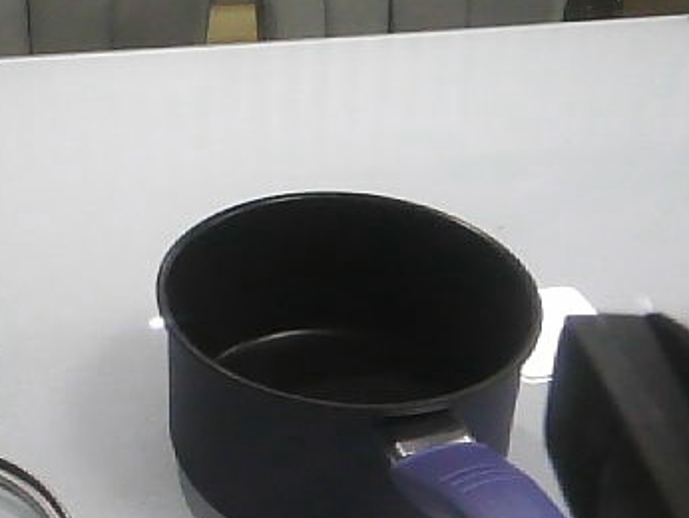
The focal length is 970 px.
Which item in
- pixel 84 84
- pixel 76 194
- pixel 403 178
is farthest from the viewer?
pixel 84 84

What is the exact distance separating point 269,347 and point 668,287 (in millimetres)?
256

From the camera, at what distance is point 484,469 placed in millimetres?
340

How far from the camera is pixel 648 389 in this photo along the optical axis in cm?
9.7

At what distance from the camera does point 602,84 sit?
3.004ft

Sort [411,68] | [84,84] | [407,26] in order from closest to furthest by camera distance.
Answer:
[84,84] → [411,68] → [407,26]

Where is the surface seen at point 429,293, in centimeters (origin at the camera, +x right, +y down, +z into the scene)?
(4.3, 1.7, 50.5)

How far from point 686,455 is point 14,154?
0.689 meters

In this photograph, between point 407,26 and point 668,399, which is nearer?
point 668,399

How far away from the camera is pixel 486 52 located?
3.192ft

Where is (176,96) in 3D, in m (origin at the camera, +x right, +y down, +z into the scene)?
(-0.145, -0.139, 0.825)

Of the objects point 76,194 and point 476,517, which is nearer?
point 476,517

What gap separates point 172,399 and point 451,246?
0.501 feet

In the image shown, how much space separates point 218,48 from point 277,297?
479mm

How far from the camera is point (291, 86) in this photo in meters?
0.864

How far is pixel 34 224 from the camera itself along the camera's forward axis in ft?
2.072

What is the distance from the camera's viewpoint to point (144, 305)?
563mm

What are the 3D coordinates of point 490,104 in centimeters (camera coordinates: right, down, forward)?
(12.8, -13.5, 85.6)

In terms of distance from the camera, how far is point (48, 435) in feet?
1.544

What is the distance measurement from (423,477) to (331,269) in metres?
0.187

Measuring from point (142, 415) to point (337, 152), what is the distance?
1.067 feet

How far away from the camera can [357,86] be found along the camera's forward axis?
0.874 metres

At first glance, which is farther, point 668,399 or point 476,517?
point 476,517
